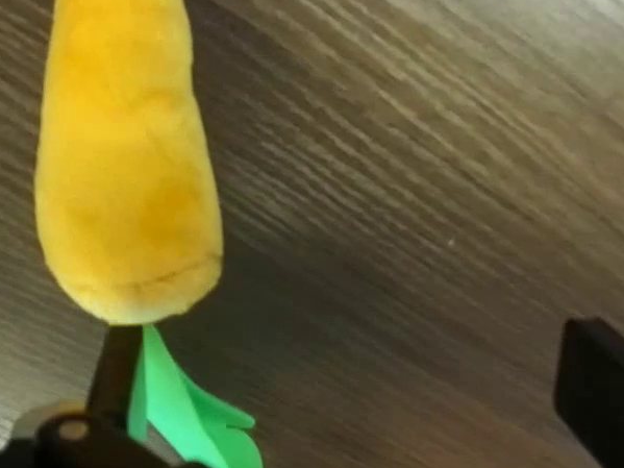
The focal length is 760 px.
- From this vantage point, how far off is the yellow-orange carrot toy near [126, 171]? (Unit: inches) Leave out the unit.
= 6.0
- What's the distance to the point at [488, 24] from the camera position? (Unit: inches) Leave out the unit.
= 7.4
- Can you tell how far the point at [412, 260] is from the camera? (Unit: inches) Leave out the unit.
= 8.2
